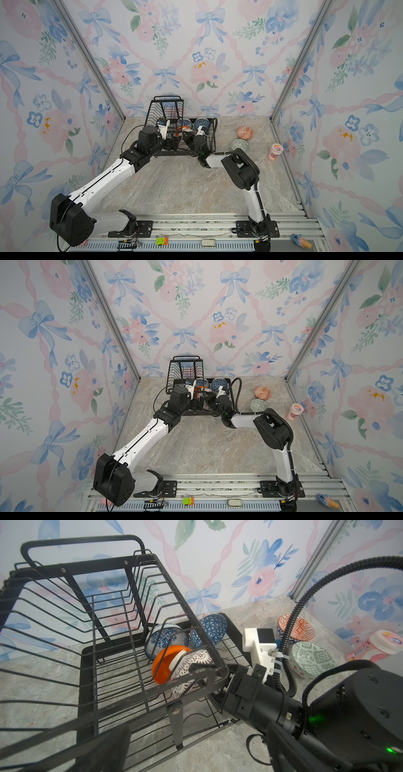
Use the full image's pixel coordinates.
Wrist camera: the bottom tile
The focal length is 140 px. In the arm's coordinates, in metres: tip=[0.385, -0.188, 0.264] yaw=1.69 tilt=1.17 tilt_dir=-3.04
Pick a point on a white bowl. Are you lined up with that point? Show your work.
White bowl: at (191, 662)
Going straight down, the gripper lands at: (190, 762)
Offset right in the picture ≈ -0.004 m
Offset up in the picture ≈ 0.119 m
Picture right, in the arm's axes = (cos(yaw), sin(yaw)) = (cos(1.69), sin(1.69)) = (-0.119, 0.993)
Picture up, in the arm's axes = (-sin(yaw), cos(yaw)) = (-0.993, -0.119)
Move = offset right × picture right + offset up × picture up = -0.004 × (-0.119, 0.993) + 0.119 × (-0.993, -0.119) = (-0.118, -0.018) m
New position = tip + move = (0.385, -0.188) + (-0.118, -0.018) = (0.267, -0.206) m
Distance to move = √((-0.118)² + (-0.018)²) = 0.119 m
Lined up (within 0.02 m)? 0.119 ≥ 0.02, so no
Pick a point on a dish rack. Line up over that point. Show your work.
Dish rack: at (71, 568)
Going straight down, the gripper lands at: (190, 762)
Offset right in the picture ≈ -0.202 m
Offset up in the picture ≈ 0.222 m
Picture right, in the arm's axes = (cos(yaw), sin(yaw)) = (cos(1.69), sin(1.69)) = (-0.119, 0.993)
Picture up, in the arm's axes = (-sin(yaw), cos(yaw)) = (-0.993, -0.119)
Move = offset right × picture right + offset up × picture up = -0.202 × (-0.119, 0.993) + 0.222 × (-0.993, -0.119) = (-0.196, -0.227) m
New position = tip + move = (0.385, -0.188) + (-0.196, -0.227) = (0.189, -0.415) m
Distance to move = √((-0.196)² + (-0.227)²) = 0.300 m
Lined up already (within 0.02 m)? 0.300 ≥ 0.02, so no
